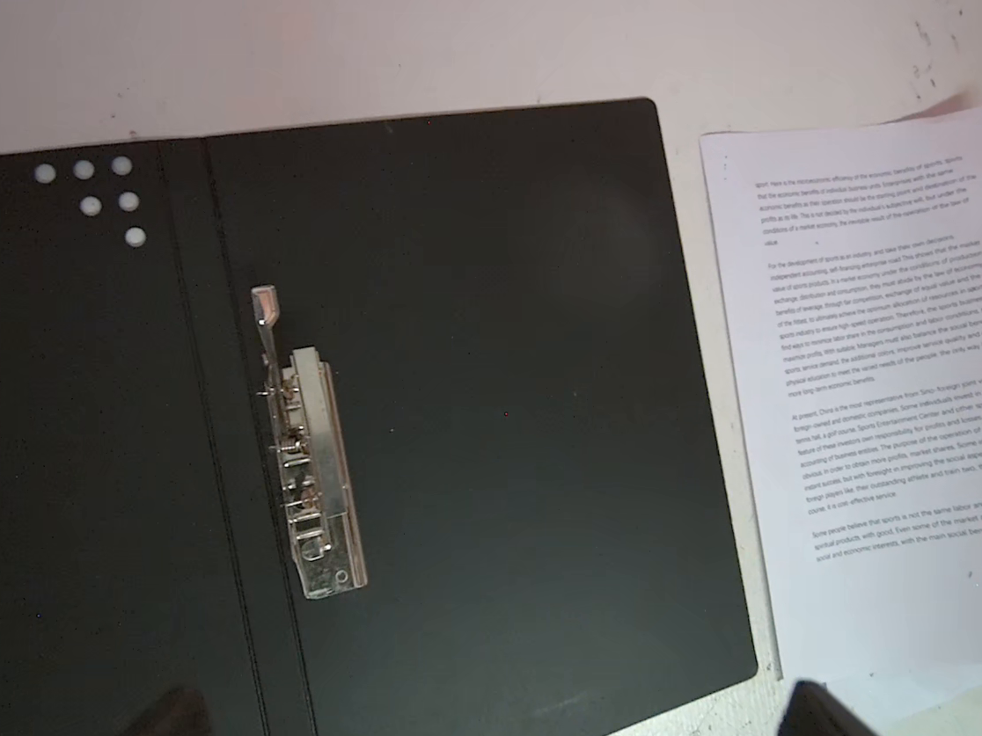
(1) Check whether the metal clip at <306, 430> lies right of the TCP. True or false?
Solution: false
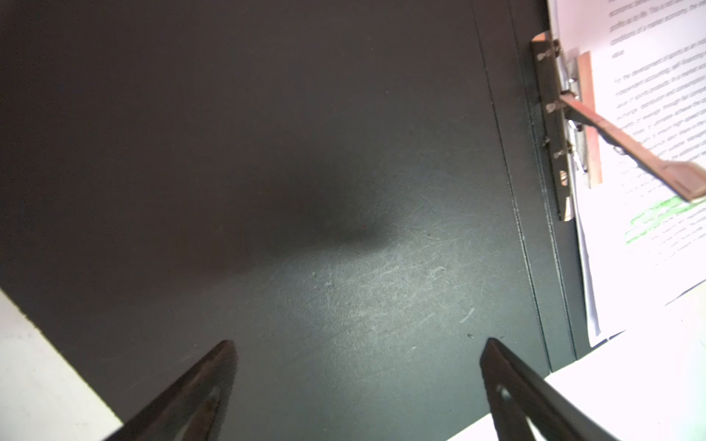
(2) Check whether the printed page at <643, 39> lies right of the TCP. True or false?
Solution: true
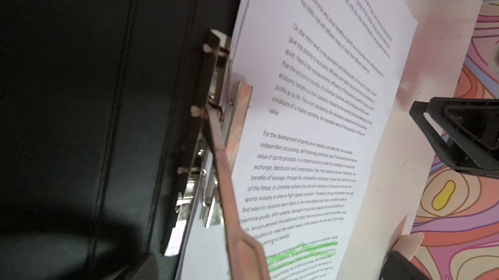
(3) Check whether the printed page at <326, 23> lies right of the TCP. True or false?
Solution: true
